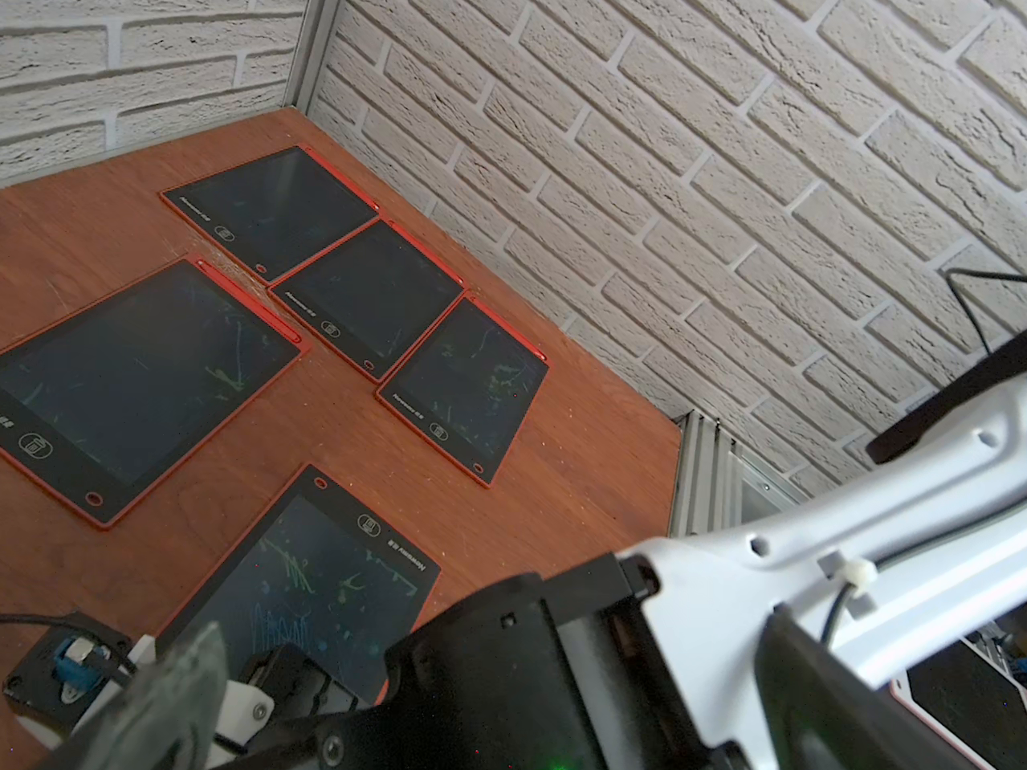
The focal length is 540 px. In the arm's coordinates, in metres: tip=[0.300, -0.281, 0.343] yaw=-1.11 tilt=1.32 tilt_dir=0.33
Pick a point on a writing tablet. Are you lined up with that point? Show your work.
Writing tablet: pixel (103, 398)
Where the gripper would land if lowered straight down: below the picture
Offset right in the picture: about -0.167 m
Offset up in the picture: about 0.225 m
Picture right, in the arm's axes = (cos(yaw), sin(yaw)) = (cos(-1.11), sin(-1.11)) = (0.445, -0.896)
Picture up, in the arm's axes = (-sin(yaw), cos(yaw)) = (0.896, 0.445)
Move = offset right * picture right + offset up * picture up = -0.167 * (0.445, -0.896) + 0.225 * (0.896, 0.445) = (0.127, 0.250) m
Goal = tip + move = (0.300, -0.281) + (0.127, 0.250) = (0.427, -0.031) m
Distance to move = sqrt(0.127^2 + 0.250^2) = 0.280 m
Lined up (within 0.02 m)? 0.280 >= 0.02, so no
